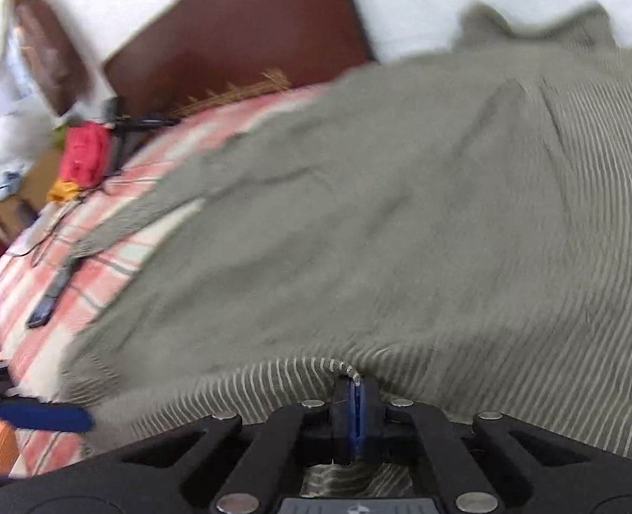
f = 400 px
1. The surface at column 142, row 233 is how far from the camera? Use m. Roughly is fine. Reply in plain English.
In this image, the depth of the surface at column 142, row 233 is roughly 0.49 meters.
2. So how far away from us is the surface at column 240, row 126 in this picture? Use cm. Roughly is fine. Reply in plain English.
In this image, the depth of the surface at column 240, row 126 is roughly 63 centimeters.
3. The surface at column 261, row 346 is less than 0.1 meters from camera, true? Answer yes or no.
No
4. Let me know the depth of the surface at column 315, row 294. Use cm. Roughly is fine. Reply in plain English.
The surface at column 315, row 294 is at a depth of 25 centimeters.
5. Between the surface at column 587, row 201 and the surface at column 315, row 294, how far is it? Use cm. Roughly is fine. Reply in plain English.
The distance of the surface at column 315, row 294 from the surface at column 587, row 201 is about 18 centimeters.
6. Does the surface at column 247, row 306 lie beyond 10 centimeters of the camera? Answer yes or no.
Yes
